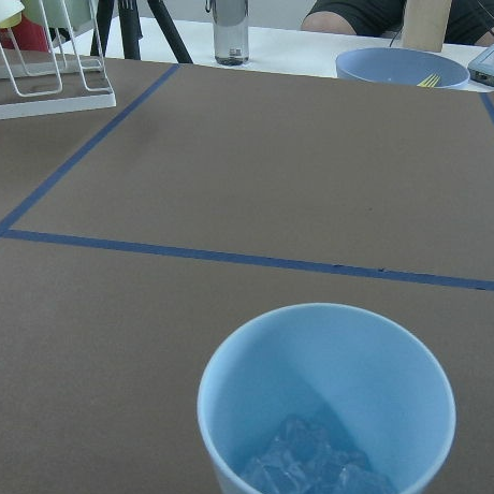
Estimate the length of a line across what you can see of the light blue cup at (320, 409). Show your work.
True span ≈ 7.6 cm
Endpoints: (198, 409), (454, 409)
Span in pixels = 454 - 198 = 256 px
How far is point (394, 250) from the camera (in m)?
0.360
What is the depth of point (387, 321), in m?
0.174
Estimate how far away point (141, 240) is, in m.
0.352
